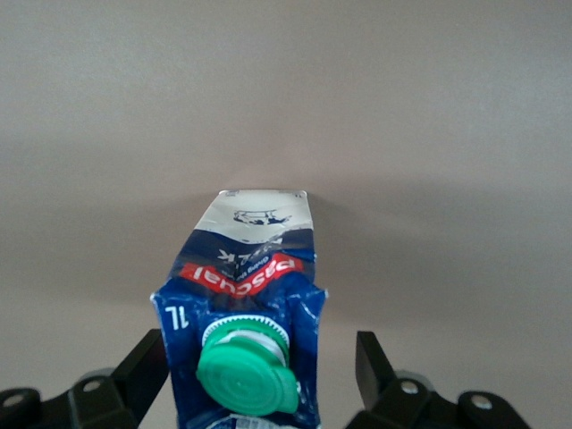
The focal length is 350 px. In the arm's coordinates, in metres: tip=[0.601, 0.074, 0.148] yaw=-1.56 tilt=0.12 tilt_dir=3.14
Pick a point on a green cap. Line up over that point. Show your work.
Green cap: at (243, 371)
Going straight down, the gripper lands at: (265, 341)
Offset right in the image ≈ -0.005 m
Offset up in the image ≈ 0.020 m (measured in the arm's xy plane; from this camera angle, the point appears below the landing spot)
Image right, in the arm's axes = (cos(yaw), sin(yaw)) = (cos(-1.56), sin(-1.56)) = (0.011, -1.000)
Image up, in the arm's axes = (-sin(yaw), cos(yaw)) = (1.000, 0.011)
Move = offset right × image right + offset up × image up = -0.005 × (0.011, -1.000) + 0.020 × (1.000, 0.011) = (0.020, 0.005) m
Goal = tip + move = (0.601, 0.074) + (0.020, 0.005) = (0.621, 0.079) m
Length of the move = √(0.020² + 0.005²) = 0.021 m
Lined up before moving (within 0.02 m)? 0.021 ≥ 0.02, so no
